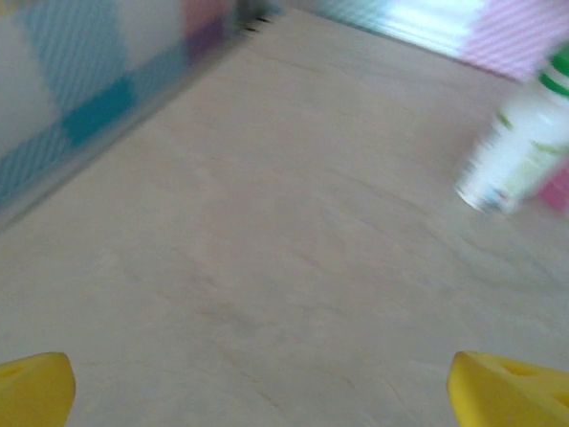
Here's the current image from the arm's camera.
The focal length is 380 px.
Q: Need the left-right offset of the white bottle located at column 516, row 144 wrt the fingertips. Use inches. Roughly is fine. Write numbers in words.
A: Six inches to the right
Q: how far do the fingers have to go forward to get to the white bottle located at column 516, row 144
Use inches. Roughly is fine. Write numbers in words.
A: Six inches
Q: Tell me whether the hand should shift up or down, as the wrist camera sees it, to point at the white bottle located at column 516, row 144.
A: Up
